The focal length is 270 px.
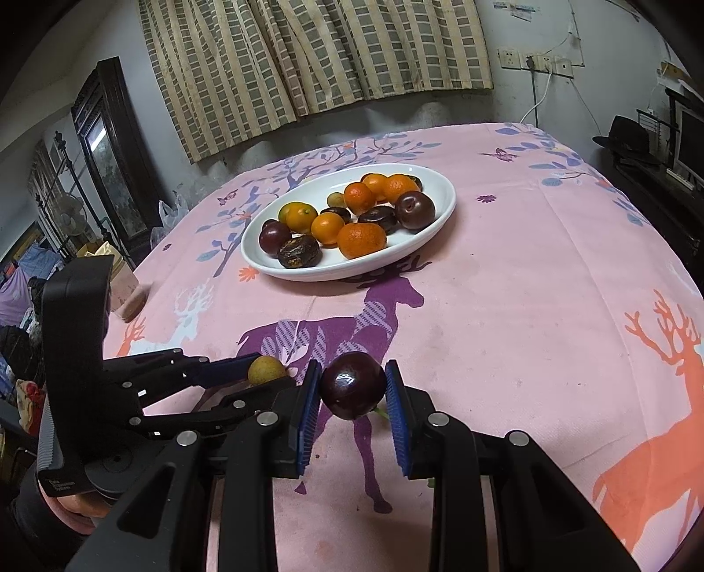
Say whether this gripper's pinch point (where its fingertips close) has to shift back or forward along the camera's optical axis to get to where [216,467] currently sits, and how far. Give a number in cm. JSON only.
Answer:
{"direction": "back", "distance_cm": 6.9}

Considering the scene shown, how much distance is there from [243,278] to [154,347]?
0.483ft

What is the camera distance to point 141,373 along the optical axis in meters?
0.13

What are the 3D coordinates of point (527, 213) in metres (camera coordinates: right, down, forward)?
(0.190, -0.095, 0.241)

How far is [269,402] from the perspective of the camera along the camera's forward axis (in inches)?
5.75

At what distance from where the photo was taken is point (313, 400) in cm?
9.5

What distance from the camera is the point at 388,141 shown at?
21.55 inches

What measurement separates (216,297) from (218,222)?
10.38 inches

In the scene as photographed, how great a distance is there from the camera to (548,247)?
200 mm

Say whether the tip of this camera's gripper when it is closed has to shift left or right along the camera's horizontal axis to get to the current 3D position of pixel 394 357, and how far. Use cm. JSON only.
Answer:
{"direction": "right", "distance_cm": 2.7}

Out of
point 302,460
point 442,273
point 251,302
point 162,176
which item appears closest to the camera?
point 302,460

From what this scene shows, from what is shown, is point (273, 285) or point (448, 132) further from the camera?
point (448, 132)

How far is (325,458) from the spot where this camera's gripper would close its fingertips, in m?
0.06

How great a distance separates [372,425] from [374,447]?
0.01 m

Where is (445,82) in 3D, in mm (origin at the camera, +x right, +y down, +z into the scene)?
(305, -725, 646)

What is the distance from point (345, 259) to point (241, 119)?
3.767 feet

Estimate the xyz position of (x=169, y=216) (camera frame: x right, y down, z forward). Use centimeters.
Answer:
(-96.3, -43.8, 113.3)

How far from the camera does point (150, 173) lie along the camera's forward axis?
1.21 meters

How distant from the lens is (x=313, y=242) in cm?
25.9

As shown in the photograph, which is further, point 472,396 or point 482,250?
point 482,250

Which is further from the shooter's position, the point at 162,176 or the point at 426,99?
the point at 162,176

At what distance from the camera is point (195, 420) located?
4.20 inches

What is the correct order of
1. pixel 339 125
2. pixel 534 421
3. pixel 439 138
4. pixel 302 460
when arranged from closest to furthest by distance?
pixel 302 460, pixel 534 421, pixel 439 138, pixel 339 125

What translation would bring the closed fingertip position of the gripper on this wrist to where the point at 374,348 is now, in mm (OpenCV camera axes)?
(14, -3, 58)

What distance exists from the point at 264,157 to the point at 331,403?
51.71 inches

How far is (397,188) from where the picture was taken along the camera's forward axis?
27.8 cm

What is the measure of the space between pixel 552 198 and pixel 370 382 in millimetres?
312
